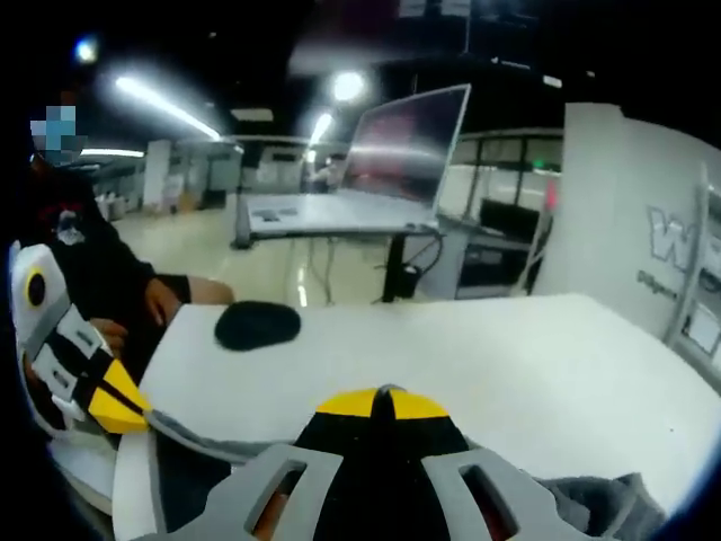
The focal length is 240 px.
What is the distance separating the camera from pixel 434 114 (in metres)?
0.318

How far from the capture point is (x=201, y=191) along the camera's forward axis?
3.109 meters

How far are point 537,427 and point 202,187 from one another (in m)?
4.666

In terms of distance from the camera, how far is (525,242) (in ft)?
6.998

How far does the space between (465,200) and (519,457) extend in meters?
4.282

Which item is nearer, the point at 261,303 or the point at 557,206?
the point at 261,303

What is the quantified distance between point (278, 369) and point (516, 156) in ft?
13.032

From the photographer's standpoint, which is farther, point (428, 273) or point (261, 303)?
point (428, 273)

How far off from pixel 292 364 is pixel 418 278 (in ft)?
6.573

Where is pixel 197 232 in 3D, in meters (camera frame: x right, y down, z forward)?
(-2.721, -0.733, 2.845)

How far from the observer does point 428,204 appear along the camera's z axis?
0.329 meters

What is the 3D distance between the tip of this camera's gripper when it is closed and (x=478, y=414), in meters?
0.117

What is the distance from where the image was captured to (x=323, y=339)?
257 millimetres

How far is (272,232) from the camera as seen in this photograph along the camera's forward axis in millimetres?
223

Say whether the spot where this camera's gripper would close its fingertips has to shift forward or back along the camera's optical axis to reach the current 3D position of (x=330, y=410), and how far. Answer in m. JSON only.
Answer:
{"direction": "back", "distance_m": 0.047}

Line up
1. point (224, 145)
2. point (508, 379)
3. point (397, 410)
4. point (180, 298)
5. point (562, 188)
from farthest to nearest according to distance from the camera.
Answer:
point (224, 145)
point (562, 188)
point (180, 298)
point (508, 379)
point (397, 410)

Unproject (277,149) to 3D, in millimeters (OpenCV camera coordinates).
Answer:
(-1803, -2410, 3630)

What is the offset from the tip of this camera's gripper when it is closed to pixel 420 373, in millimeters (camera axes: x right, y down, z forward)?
(34, 39, 100)

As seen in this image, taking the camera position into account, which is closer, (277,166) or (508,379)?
(508,379)

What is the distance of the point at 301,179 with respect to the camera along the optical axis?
3.829 metres

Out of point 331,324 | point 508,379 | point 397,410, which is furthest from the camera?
point 331,324

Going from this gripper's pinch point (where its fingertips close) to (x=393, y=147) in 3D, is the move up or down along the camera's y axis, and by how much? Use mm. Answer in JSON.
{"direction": "up", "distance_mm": 309}

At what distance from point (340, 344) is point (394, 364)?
64 millimetres

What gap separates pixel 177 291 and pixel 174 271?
2.233m

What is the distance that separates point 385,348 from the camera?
0.857 ft

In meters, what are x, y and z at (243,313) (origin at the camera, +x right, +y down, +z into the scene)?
(-0.141, 0.035, 0.226)

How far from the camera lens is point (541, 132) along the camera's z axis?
88.90 inches
